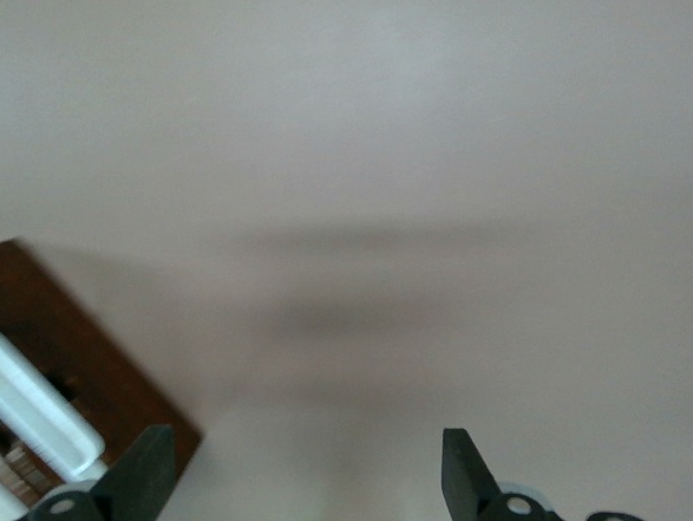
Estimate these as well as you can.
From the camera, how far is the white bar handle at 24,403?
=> About 42 centimetres.
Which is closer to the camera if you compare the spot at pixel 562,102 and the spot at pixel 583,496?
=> The spot at pixel 562,102.
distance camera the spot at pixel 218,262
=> About 56 centimetres.
